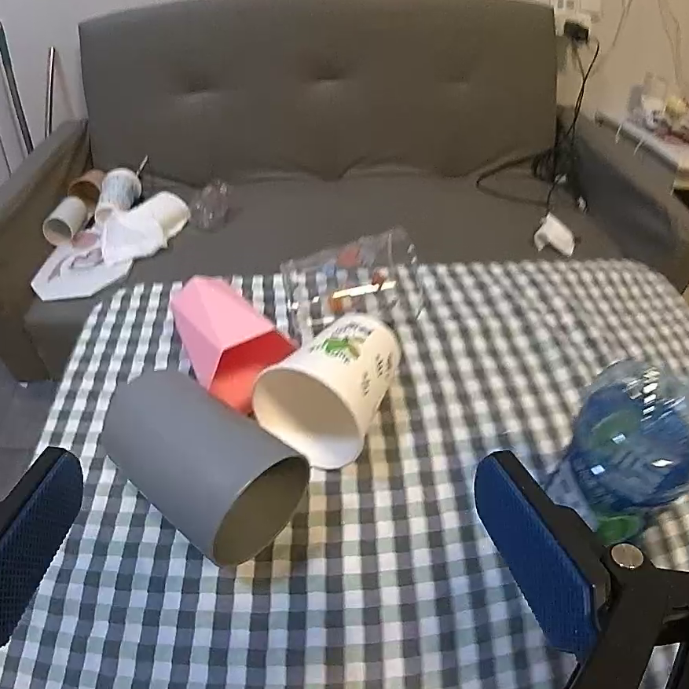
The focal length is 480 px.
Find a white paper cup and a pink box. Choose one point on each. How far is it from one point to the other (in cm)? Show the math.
White paper cup: pixel (319, 401), depth ≈ 26.4 cm
Pink box: pixel (232, 343), depth ≈ 28.6 cm
Offset in the image plane ≈ 5.9 cm
Depth offset = 28.6 - 26.4 = 2.2 cm
Distance = sqrt(offset in the image plane^2 + depth offset^2) = sqrt(5.9^2 + 2.2^2) = 6.3 cm
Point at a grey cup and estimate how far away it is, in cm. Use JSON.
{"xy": [214, 474], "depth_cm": 20.8}
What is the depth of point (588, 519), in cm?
17.1
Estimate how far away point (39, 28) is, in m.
1.004
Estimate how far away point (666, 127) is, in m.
0.904
